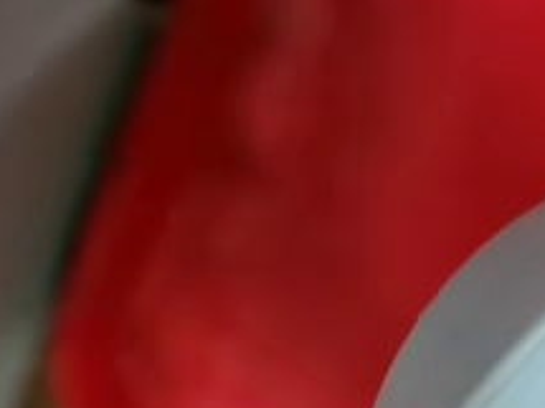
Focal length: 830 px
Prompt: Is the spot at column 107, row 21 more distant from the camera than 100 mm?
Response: Yes

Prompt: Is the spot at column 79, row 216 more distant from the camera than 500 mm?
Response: No

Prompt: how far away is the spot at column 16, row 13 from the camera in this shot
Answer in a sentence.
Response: It's 175 mm away.

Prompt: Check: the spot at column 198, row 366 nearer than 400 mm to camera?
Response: Yes

